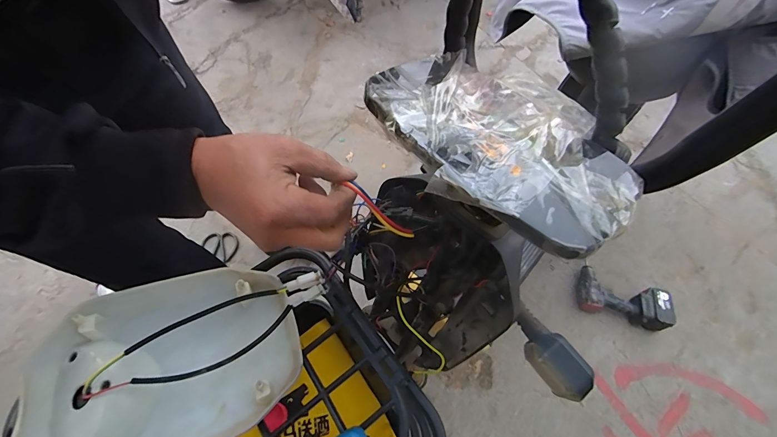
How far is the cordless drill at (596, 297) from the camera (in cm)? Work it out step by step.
Edge pixels: (575, 285), (676, 317)
Real span ≈ 32.6 cm
Apparent span = √((676 − 575)² + (317 − 285)²) = 106 px
Focal length ≈ 340 px
Depth = focal length × real span ÷ apparent span = 340 × 32.6 ÷ 106 = 104.6 cm
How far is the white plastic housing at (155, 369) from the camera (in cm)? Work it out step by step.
Edge pixels: (26, 367), (302, 367)
Real span ≈ 27.9 cm
Apparent span = 302 − 26 = 276 px
Depth = focal length × real span ÷ apparent span = 340 × 27.9 ÷ 276 = 34.4 cm
